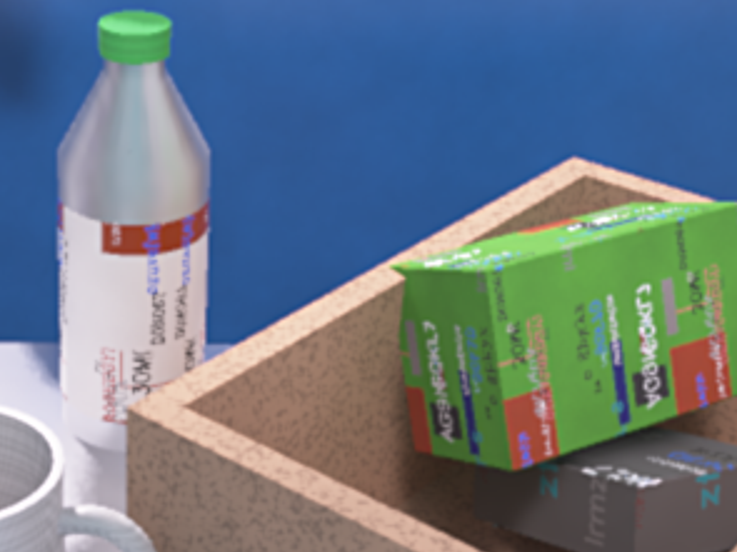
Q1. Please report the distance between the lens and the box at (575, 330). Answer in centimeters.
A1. It's roughly 62.6 cm from the lens.

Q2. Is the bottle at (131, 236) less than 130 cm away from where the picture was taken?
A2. Yes

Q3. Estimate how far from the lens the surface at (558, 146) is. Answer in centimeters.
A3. That's 115.7 cm.

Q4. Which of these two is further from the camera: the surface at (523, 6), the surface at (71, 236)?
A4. The surface at (523, 6) is further away.

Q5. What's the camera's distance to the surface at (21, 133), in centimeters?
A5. Approximately 110.3 cm.

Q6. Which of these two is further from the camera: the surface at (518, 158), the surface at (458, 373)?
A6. The surface at (518, 158) is deeper.

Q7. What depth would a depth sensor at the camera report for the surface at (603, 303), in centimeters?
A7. 63.3 cm, roughly.

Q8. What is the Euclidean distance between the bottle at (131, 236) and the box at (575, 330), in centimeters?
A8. Straight line: 19.0 cm.

